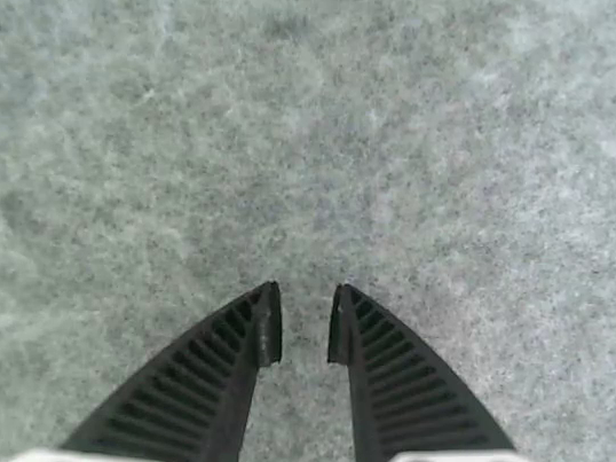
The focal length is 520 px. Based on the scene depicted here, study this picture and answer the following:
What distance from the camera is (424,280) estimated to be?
0.134 meters

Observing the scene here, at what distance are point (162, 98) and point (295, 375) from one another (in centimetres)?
7.5

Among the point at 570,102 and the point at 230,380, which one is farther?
the point at 570,102

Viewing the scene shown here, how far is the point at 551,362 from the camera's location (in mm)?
140

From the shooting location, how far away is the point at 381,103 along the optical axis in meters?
0.128

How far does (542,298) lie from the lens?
0.451ft

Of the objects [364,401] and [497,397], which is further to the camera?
[497,397]

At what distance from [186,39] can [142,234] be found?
47mm

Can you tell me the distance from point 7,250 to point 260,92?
69 millimetres

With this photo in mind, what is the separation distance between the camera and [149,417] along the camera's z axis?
0.087 m

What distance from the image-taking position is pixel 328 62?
0.125 metres

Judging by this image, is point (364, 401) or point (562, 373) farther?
point (562, 373)

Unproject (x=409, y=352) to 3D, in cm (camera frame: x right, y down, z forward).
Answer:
(2.0, 2.4, 10.2)

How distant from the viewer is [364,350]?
0.341ft

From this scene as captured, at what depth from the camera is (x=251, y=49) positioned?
0.401ft

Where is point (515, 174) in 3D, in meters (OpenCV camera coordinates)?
(0.053, -0.014, 0.134)

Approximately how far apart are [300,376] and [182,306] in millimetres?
34

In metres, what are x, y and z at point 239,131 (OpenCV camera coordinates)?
(-0.016, -0.024, 0.124)

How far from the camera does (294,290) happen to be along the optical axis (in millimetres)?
130

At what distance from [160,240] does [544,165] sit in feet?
0.323
